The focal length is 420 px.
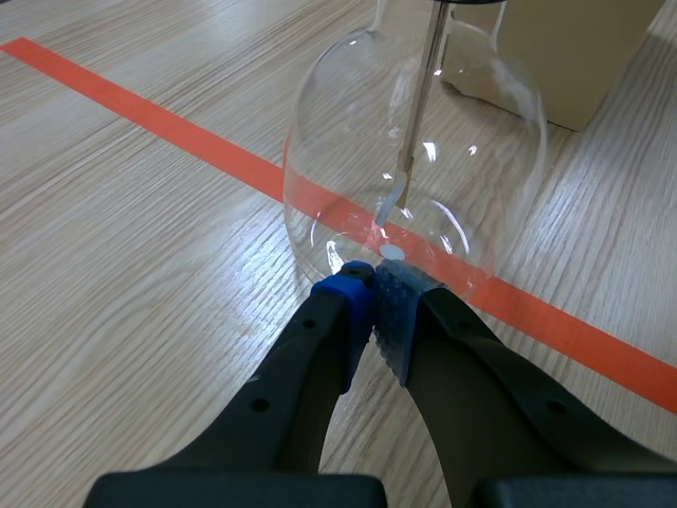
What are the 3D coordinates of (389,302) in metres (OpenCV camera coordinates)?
(0.015, 0.012, 0.132)

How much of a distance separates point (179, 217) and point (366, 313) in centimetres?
11.7

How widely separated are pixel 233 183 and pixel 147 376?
10.5cm

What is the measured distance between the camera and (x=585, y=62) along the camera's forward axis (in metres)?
0.226

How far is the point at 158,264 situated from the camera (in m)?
0.187

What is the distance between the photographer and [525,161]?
23.7 centimetres

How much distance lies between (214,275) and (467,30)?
0.206m

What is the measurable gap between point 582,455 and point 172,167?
220mm

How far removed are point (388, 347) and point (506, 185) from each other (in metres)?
0.133

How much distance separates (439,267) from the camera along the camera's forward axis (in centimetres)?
19.6

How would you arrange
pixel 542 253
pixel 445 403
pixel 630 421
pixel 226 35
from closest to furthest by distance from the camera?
1. pixel 445 403
2. pixel 630 421
3. pixel 542 253
4. pixel 226 35

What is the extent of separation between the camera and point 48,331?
166 millimetres

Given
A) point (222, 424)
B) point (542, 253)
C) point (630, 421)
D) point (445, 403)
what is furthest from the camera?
point (542, 253)

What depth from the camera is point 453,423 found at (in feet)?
0.339

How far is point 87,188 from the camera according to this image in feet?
0.698

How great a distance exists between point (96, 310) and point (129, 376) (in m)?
0.035

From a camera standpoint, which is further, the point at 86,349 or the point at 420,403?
the point at 86,349

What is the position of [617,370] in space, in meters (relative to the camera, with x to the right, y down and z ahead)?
(0.110, 0.043, 0.164)

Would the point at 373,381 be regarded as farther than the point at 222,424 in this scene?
Yes

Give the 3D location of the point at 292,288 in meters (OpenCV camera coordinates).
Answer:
(-0.022, 0.011, 0.182)

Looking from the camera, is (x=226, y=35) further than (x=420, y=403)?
Yes

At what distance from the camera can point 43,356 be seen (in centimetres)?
16.1

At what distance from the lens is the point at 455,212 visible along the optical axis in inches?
8.34
